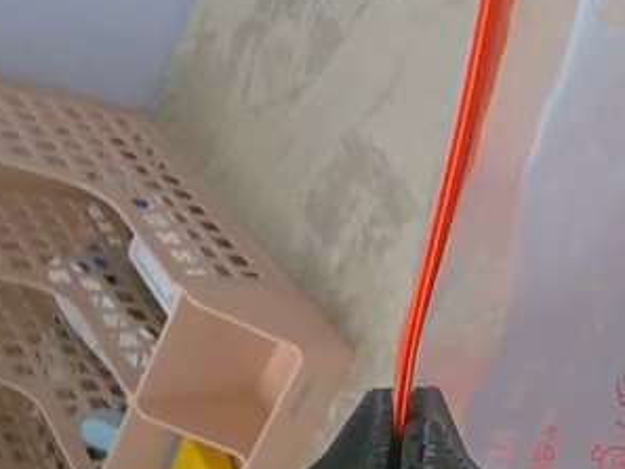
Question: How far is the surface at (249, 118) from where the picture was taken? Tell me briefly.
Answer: Estimated at 23.3 inches.

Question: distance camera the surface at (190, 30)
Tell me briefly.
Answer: 26.0 inches or so.

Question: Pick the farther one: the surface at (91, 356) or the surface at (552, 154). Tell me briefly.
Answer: The surface at (91, 356), by depth.

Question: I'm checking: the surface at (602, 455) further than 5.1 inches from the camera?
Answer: Yep.

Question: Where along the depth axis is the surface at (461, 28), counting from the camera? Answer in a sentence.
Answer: I'd say 17.8 inches.

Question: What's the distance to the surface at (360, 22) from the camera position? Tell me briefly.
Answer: Estimated at 20.3 inches.

